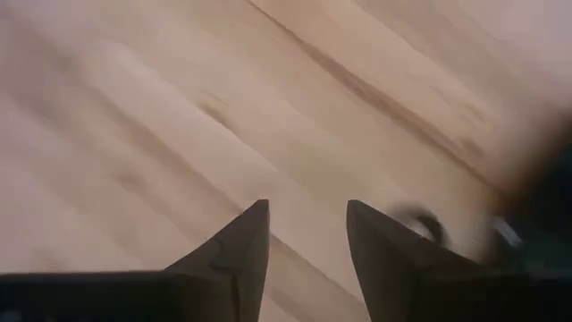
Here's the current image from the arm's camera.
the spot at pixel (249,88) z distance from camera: 23.6 cm
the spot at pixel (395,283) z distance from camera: 7.0 cm
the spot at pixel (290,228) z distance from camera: 24.0 cm
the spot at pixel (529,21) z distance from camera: 21.2 cm
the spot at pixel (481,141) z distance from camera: 22.1 cm
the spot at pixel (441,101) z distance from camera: 22.2 cm
